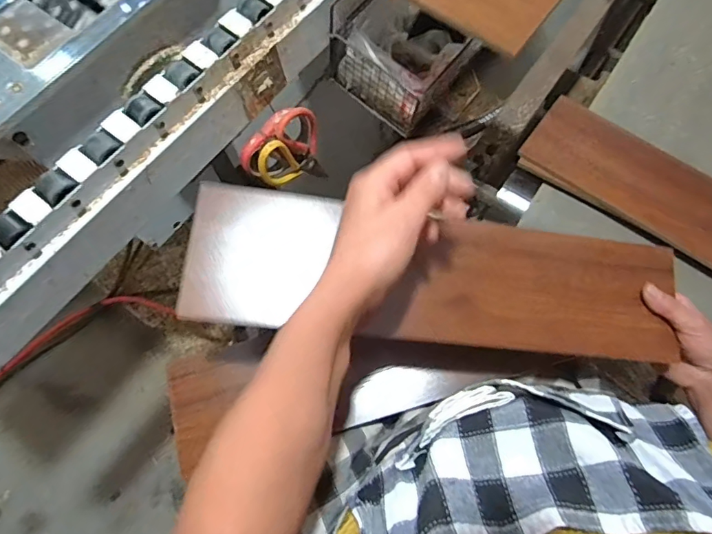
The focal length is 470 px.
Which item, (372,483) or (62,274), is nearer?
(372,483)

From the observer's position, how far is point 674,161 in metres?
0.619

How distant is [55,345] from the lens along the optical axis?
4.360 feet

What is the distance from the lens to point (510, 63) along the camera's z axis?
4.827 feet

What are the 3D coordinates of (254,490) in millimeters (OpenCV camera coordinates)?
(-64, 145, 314)

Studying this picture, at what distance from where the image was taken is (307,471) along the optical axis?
340 millimetres

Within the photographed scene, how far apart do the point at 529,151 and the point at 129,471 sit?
134.4 centimetres

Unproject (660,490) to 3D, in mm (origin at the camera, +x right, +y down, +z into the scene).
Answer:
(166, 122, 243)

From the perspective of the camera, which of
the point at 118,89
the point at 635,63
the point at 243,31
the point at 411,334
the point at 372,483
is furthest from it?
the point at 635,63

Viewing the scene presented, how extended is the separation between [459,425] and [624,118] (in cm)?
59.6

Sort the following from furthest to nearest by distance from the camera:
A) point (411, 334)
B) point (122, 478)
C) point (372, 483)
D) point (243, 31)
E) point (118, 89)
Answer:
1. point (122, 478)
2. point (118, 89)
3. point (243, 31)
4. point (411, 334)
5. point (372, 483)

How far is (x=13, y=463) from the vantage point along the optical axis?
1254 mm

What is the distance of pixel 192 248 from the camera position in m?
0.420

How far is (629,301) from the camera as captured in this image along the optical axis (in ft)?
1.473

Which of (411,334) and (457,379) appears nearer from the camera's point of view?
(411,334)

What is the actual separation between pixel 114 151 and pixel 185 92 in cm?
8.3

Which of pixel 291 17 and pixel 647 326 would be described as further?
pixel 291 17

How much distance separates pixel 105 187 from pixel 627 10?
1504mm

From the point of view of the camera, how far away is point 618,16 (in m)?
1.347

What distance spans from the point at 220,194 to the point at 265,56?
0.571 ft

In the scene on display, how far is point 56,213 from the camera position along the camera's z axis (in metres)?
0.430

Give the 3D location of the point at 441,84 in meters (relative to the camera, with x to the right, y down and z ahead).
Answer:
(0.116, -0.243, 0.621)

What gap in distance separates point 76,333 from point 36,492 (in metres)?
0.393
